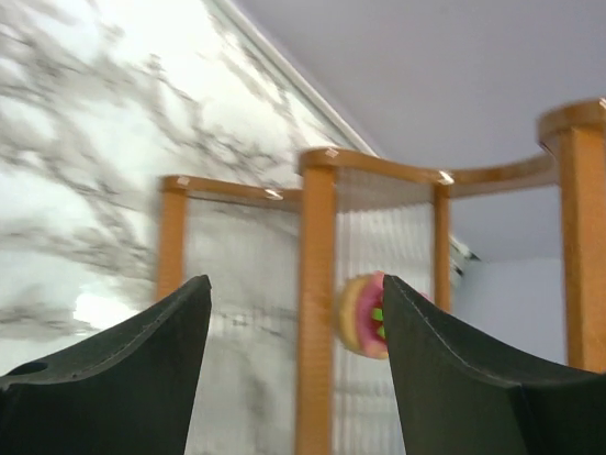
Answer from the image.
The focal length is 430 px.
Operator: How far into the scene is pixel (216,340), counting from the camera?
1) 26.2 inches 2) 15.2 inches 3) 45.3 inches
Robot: 2
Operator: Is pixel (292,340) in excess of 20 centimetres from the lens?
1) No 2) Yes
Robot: 2
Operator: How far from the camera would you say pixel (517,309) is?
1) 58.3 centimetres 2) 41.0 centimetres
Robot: 1
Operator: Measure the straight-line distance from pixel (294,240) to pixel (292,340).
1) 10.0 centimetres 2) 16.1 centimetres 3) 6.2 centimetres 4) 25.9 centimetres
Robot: 1
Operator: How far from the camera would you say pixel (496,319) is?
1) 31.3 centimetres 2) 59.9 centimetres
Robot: 2
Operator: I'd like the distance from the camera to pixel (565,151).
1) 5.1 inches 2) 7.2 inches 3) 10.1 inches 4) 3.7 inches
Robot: 2
